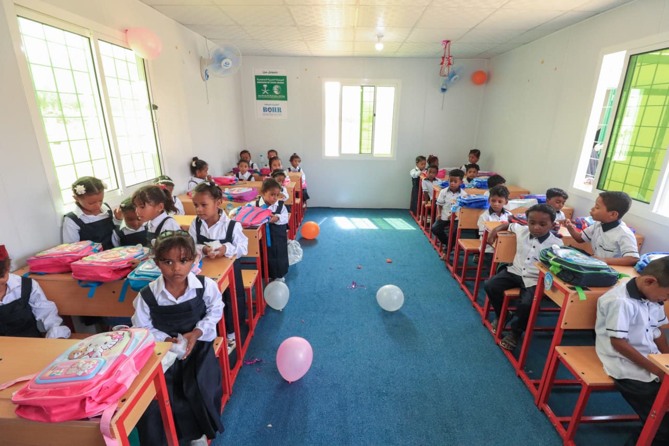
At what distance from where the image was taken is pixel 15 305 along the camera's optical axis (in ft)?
5.04

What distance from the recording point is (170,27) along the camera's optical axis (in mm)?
3377

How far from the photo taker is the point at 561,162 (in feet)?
11.7

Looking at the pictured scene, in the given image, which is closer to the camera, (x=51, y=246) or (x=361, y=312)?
(x=51, y=246)

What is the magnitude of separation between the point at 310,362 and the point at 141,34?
2.99 metres

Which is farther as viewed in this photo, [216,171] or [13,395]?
[216,171]

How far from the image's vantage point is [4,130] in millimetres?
1771

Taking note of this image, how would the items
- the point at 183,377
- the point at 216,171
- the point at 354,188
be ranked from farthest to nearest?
the point at 354,188 > the point at 216,171 > the point at 183,377

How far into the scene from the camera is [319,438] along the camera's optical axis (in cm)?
172

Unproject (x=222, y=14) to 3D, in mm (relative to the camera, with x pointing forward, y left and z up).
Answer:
(3229, 1142, 2128)

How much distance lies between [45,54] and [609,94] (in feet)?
15.7

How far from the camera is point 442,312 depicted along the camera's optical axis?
9.43 ft

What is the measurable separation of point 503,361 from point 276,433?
5.43 feet

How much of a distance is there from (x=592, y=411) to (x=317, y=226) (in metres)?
3.41

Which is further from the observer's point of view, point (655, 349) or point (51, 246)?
point (51, 246)

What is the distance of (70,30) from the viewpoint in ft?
7.29

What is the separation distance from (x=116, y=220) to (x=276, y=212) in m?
1.29

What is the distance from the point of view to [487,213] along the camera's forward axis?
119 inches

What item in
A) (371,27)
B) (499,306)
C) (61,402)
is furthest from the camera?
(371,27)

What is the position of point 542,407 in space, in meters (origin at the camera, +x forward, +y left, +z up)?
(1.89, -1.25, -1.10)

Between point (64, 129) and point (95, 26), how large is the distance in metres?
0.85

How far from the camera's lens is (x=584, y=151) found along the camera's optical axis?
3.28 meters

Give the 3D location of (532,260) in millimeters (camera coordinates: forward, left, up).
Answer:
(2303, -1447, -271)
